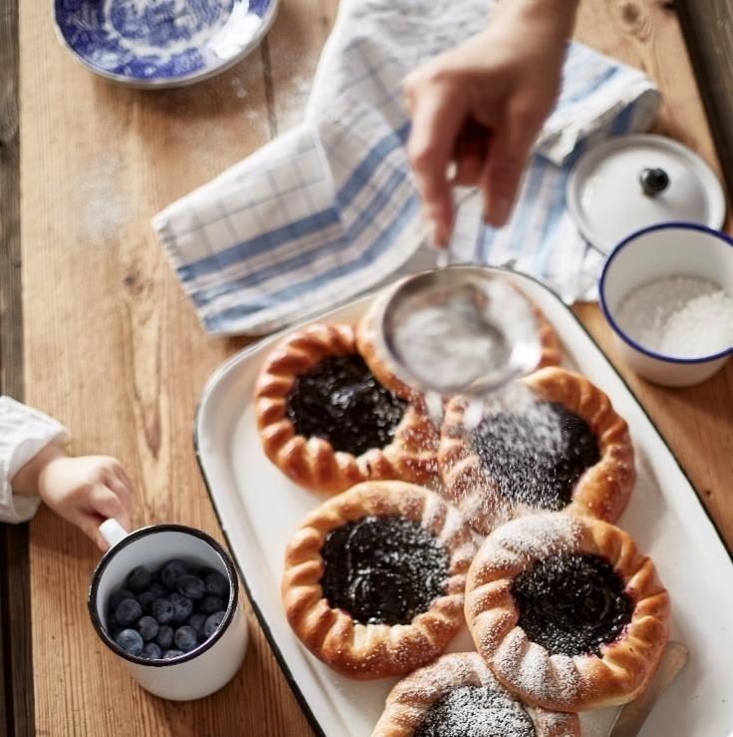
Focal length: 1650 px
**Give me the width of the blueberry filling @ [383, 569], please.
[A] 0.127 m
[B] 0.067 m**
B

**How wide does the hand have to open to take the white enamel mug @ [154, 555]?
[A] 0.108 m
[B] 0.077 m**
B

**The jar lid @ [641, 187] — how long is it?
[A] 0.425 m
[B] 0.095 m
[C] 0.201 m
[D] 0.045 m**
B

**Ignore everything else; how wide is the pastry with powdered sugar @ [567, 612]?
[A] 0.114 m
[B] 0.081 m**
A

